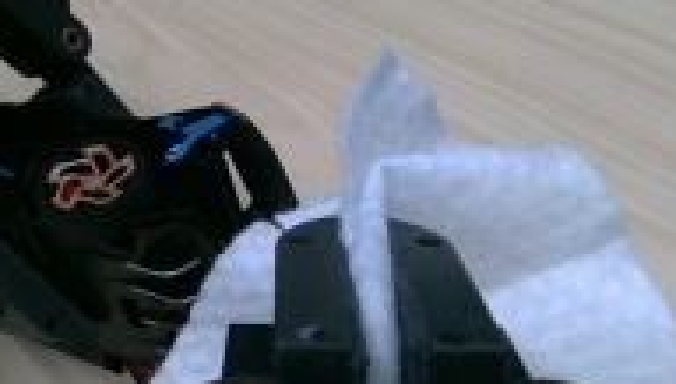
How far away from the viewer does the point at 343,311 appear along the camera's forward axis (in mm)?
80

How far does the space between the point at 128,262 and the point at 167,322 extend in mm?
18

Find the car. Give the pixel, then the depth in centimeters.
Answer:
[103,216], 14.1 centimeters

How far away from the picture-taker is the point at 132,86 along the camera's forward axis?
0.275 meters

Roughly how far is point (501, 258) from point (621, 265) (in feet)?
0.074

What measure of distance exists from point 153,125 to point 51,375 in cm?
7.7

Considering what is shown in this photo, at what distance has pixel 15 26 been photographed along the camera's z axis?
0.159 m

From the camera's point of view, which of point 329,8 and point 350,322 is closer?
point 350,322

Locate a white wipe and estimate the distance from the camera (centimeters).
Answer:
(561, 280), 14.6 centimeters

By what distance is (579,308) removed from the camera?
13.7 cm

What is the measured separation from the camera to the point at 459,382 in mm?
74

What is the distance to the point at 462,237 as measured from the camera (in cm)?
14.5

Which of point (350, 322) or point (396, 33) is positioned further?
point (396, 33)

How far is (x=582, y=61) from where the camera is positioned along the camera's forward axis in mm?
269

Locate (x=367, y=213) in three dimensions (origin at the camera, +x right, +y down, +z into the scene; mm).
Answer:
(4, 3, 107)

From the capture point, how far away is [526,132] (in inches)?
9.54

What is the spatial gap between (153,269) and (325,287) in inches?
2.68

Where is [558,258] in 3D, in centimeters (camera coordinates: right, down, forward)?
(4.2, 1.3, 15.1)

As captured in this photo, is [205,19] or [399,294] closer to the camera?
[399,294]
